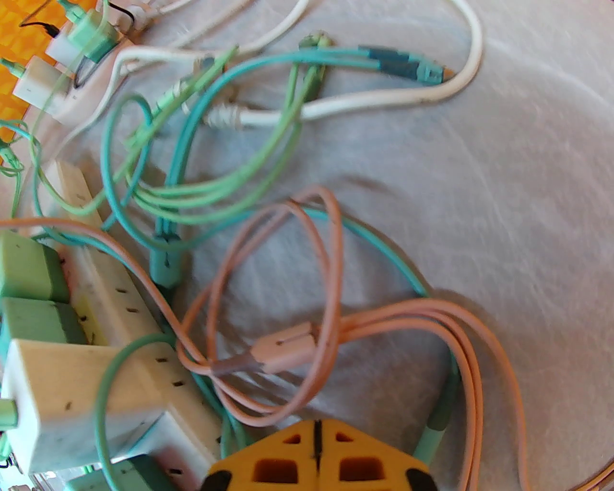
Query: How far is pixel [359, 181] from where the picture was taken? No need to be exact.
Result: 5 inches
Query: Work out how far pixel [168, 15] is from the camera's viewpoint. No need to be exact.
Result: 8 inches
Query: Which one is deeper in the image, pixel [231, 13] or pixel [537, 263]?
Result: Pixel [231, 13]
Query: distance from camera to pixel [338, 122]? No need to be exact.
Result: 5 inches
Query: Give the depth of pixel [183, 288] relative to the camera. No need to be exact.
Result: 6 inches
Query: What's the distance to pixel [329, 276] from the camera position? No need to be exact.
Result: 4 inches
